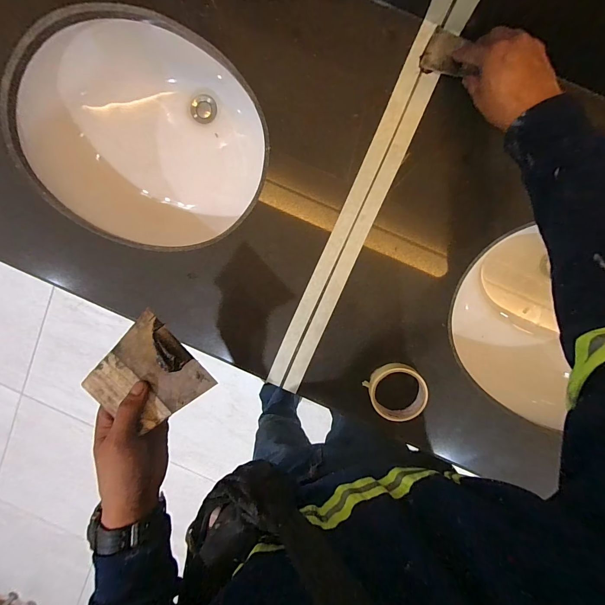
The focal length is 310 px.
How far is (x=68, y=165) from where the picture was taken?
60.2 centimetres

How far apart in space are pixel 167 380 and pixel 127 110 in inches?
24.11

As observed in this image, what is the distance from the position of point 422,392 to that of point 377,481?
0.174m

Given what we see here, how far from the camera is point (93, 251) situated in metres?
0.535

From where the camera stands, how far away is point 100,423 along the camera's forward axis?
1.085 ft

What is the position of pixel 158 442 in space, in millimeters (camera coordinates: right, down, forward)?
(-162, 158, 354)

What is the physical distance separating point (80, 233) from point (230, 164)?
1.017 feet

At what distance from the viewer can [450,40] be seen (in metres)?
0.439

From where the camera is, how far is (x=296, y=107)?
0.469 metres

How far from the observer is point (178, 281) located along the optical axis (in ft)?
1.760

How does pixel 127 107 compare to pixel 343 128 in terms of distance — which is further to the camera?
pixel 127 107

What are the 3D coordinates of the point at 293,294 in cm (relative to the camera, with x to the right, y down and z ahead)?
(-1.5, -1.2, 51.5)

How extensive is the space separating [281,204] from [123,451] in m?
0.378

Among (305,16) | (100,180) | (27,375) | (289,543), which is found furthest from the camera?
(27,375)

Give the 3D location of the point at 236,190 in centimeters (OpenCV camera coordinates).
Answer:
(-13.7, -23.3, 65.6)

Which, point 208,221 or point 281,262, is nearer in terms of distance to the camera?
point 281,262

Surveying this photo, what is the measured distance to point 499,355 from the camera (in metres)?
0.630

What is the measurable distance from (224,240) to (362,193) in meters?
0.230

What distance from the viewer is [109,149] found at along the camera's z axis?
649mm

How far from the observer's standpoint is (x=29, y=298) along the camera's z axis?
1442 mm

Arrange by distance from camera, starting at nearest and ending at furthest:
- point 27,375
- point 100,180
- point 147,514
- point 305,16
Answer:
point 147,514
point 305,16
point 100,180
point 27,375

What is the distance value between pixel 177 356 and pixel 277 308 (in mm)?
204

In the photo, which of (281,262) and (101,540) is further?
(281,262)
